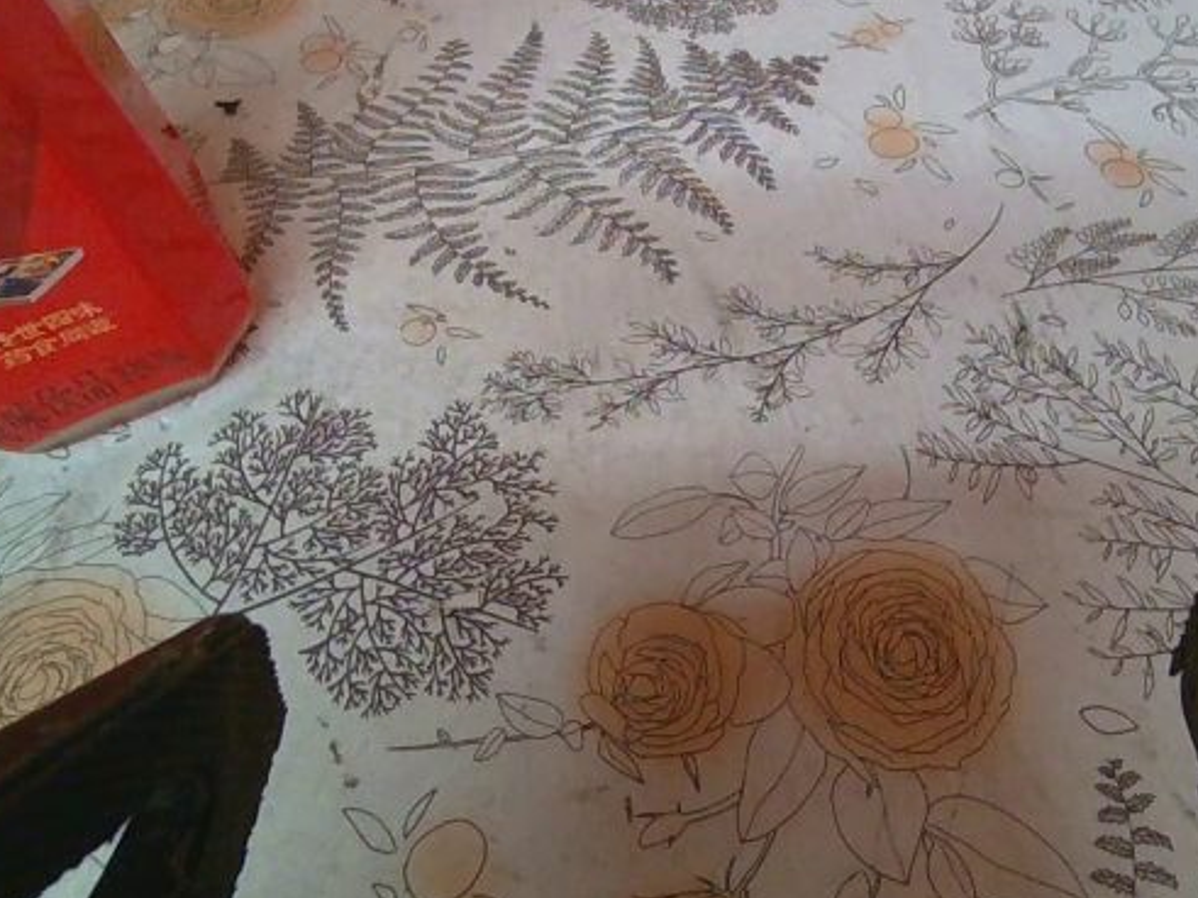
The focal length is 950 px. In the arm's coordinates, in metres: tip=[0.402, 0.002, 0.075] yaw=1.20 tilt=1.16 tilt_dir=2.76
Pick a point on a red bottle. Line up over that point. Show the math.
Red bottle: at (37, 152)
Spot straight below the gripper: (719, 811)
Error right in the picture: about -0.102 m
Error up in the picture: about 0.074 m
Picture right, in the arm's axes = (cos(yaw), sin(yaw)) = (cos(1.20), sin(1.20)) = (0.362, 0.932)
Picture up, in the arm's axes = (-sin(yaw), cos(yaw)) = (-0.932, 0.362)
Move = error right * picture right + error up * picture up = -0.102 * (0.362, 0.932) + 0.074 * (-0.932, 0.362) = (-0.106, -0.068) m
Goal = tip + move = (0.402, 0.002) + (-0.106, -0.068) = (0.296, -0.066) m
Distance to move = sqrt((-0.106)^2 + (-0.068)^2) = 0.126 m
Lined up already (within 0.02 m)? 0.126 >= 0.02, so no
